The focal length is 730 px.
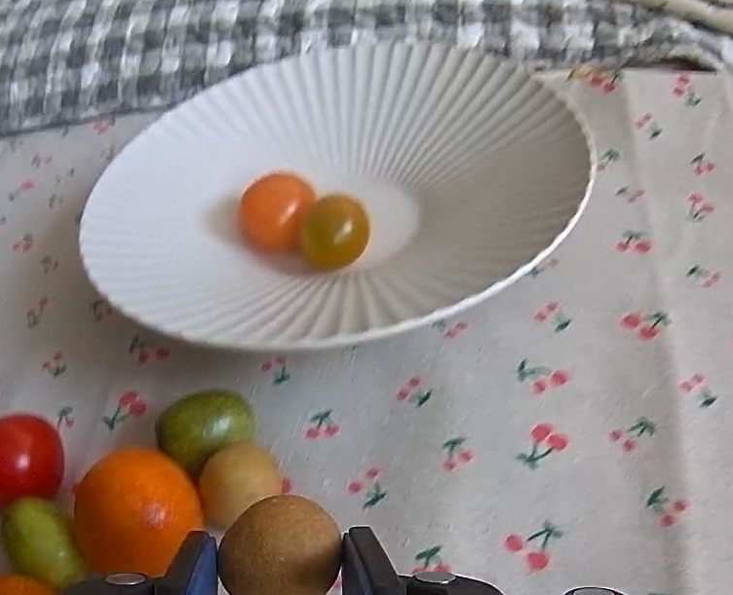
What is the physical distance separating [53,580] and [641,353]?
0.22 m

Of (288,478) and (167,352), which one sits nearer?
(288,478)

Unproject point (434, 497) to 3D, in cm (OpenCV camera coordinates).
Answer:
(2.2, 6.2, 22.0)

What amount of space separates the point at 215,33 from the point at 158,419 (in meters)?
0.29

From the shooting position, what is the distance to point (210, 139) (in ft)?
1.16

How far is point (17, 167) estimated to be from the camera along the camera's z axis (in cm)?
44.1

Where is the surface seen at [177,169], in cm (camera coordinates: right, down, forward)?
(-8.9, -6.2, 33.8)

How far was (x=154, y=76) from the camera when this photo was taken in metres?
0.44

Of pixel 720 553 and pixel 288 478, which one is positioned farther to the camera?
pixel 288 478

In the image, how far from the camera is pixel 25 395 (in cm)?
28.3

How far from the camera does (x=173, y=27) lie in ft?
1.45

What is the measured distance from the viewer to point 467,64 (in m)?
0.35

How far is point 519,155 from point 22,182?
12.20 inches

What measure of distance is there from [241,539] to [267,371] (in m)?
0.15

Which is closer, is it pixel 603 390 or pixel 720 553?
pixel 720 553

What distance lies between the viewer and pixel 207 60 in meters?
0.43

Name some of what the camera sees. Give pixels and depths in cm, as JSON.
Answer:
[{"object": "red tomato", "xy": [16, 462], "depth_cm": 22.3}, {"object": "brown round fruit", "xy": [281, 554], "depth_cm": 12.6}, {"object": "white ribbed plate", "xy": [476, 119], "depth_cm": 33.1}, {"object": "orange tomato", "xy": [274, 208], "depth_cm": 30.3}]

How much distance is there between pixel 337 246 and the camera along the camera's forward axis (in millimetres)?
289
